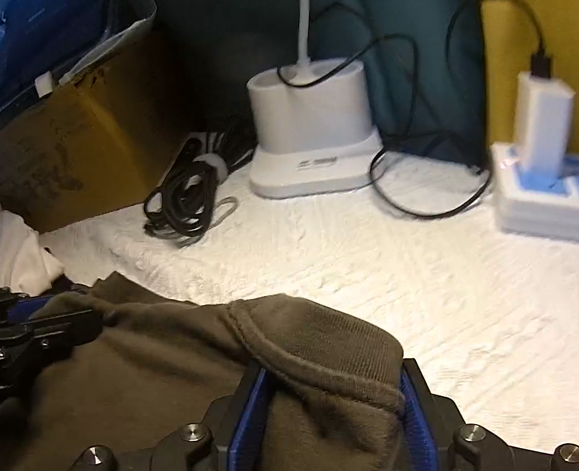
So how far away from us is point 324,376 in this picture, in centimetres? No need to be exact. Answer in a sentence. Answer: Its depth is about 10 centimetres.
Judging from the image, how far is point 90,218 from the garment at pixel 160,359, in centimetres? No need to be exact. Tell me briefly. Answer: roughly 22 centimetres
Please report the distance between the lens and the garment at pixel 160,359. Give it in centimetres. No need to be exact. Tell me briefly. Answer: Roughly 14 centimetres from the viewpoint.
Let me know the depth of point 518,280. Give it in centimetres. No need to be exact. Tell me briefly. Answer: Maybe 15 centimetres.
Is point 215,163 at less than 60 centimetres from the camera? (Y/N) Answer: Y
Between point 90,218 and point 84,320, which is nearer the lens? Tell me briefly. Answer: Point 84,320, I think.
I wonder if point 215,24 is further away from the camera than point 315,262. (Y/N) Answer: Y
